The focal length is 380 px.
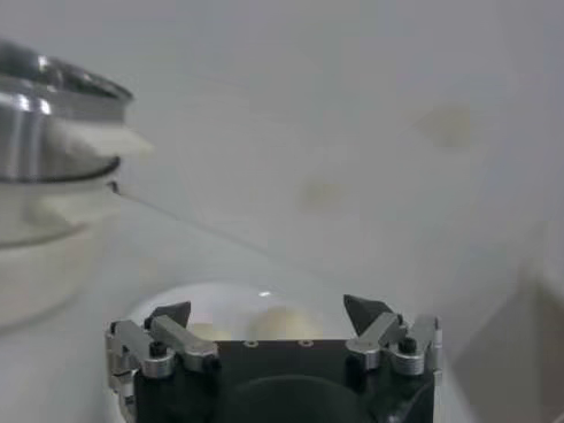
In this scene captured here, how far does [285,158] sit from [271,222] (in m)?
0.112

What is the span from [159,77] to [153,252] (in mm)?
316

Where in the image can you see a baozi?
[278,322]

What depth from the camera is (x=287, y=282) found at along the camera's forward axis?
0.667m

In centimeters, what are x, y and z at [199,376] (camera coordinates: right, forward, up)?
(-3.1, 13.9, -6.2)

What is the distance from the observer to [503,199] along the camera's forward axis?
61.6 centimetres

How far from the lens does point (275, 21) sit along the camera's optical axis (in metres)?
0.625

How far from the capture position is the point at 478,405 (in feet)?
2.167

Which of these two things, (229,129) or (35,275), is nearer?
(35,275)

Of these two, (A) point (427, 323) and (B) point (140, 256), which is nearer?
(A) point (427, 323)

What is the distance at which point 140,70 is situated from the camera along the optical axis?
0.655 meters

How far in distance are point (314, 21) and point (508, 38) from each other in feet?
0.941

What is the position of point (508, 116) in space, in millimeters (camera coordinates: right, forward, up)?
(340, 598, 143)

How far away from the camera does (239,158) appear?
2.133 feet

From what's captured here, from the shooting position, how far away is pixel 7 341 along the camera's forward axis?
293 millimetres

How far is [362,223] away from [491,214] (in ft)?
0.649

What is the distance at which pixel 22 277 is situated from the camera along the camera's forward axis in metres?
0.359

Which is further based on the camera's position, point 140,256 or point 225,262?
point 225,262
